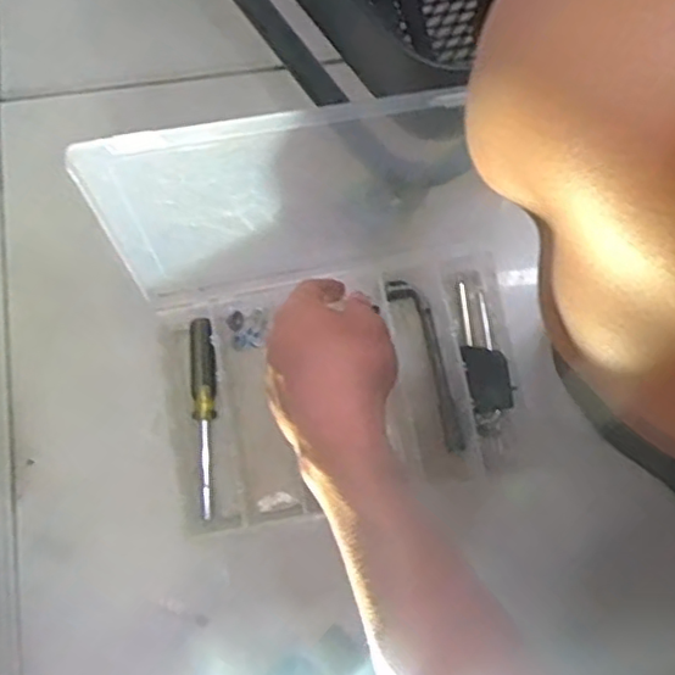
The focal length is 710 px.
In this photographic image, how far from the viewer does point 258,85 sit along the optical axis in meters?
0.61

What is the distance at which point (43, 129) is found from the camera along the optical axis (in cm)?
59.2

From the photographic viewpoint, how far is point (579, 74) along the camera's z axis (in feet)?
0.62

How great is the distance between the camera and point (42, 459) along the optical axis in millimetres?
556

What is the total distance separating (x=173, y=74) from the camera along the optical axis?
620mm

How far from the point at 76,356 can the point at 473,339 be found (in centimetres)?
31.8

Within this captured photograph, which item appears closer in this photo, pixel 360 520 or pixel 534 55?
pixel 534 55

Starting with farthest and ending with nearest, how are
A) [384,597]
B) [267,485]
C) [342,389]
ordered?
[267,485]
[342,389]
[384,597]

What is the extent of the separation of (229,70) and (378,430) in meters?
0.39

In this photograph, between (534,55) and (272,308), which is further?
(272,308)

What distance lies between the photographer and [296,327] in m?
0.41

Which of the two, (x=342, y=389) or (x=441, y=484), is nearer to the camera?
(x=342, y=389)

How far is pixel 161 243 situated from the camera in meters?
0.50

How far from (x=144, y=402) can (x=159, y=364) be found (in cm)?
3.2

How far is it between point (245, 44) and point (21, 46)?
0.670 ft

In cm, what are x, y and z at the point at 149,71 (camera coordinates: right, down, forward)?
(-16.6, -23.5, 62.4)

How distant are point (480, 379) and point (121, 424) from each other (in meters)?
0.28

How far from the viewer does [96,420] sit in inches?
21.75

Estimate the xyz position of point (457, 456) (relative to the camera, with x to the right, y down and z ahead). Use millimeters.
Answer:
(94, 93, 552)

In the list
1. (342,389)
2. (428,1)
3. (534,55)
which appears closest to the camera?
(534,55)

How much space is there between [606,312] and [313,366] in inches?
7.67

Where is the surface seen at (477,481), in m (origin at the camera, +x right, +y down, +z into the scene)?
(0.108, 0.112, 0.547)

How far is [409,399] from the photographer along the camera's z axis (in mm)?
558
